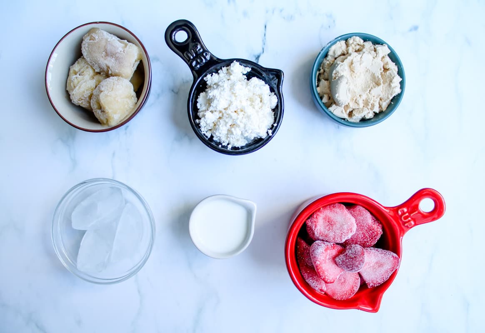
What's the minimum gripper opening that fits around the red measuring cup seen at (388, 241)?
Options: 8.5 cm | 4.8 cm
8.5 cm
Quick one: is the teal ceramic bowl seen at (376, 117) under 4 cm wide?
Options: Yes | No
No
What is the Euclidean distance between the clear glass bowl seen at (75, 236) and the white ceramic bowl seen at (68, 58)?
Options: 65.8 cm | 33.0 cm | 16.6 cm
16.6 cm
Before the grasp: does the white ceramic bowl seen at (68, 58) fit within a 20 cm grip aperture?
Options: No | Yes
Yes
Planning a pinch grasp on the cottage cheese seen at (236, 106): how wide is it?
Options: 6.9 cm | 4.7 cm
6.9 cm
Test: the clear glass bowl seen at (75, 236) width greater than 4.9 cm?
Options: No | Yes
Yes
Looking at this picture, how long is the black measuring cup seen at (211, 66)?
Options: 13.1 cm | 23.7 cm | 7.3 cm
13.1 cm
